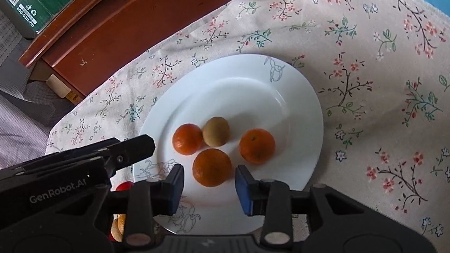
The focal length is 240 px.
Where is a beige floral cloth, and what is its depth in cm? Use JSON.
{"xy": [369, 44], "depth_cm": 20.2}
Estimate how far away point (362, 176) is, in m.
0.153
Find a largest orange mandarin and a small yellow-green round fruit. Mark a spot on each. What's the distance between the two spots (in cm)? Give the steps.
Largest orange mandarin: pixel (212, 167), depth ≈ 19.6 cm
Small yellow-green round fruit: pixel (216, 131), depth ≈ 21.7 cm
Gap across the image ≈ 2.9 cm
Depth gap = 21.7 − 19.6 = 2.1 cm
Total distance = √(gap across the image² + depth gap²) = √(2.9² + 2.1²) = 3.6 cm
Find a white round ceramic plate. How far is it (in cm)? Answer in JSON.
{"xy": [293, 79], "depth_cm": 22.1}
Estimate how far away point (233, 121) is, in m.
0.242
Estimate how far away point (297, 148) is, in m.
0.186
